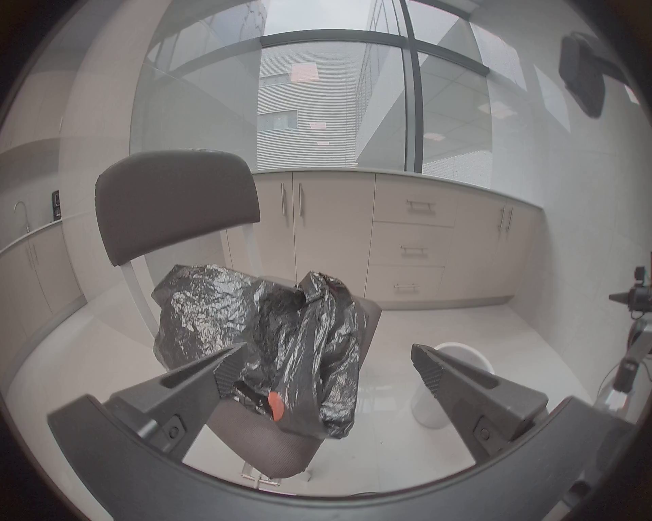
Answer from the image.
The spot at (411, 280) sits 91.5 centimeters from the camera.
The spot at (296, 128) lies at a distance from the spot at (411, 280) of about 130.1 centimeters.
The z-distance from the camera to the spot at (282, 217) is 81.8 centimeters.
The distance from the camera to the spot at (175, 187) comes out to 26.6 centimeters.
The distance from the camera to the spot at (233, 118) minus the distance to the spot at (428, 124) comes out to -17.4 centimeters.
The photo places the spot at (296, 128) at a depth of 110.2 centimeters.
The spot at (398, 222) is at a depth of 80.1 centimeters.
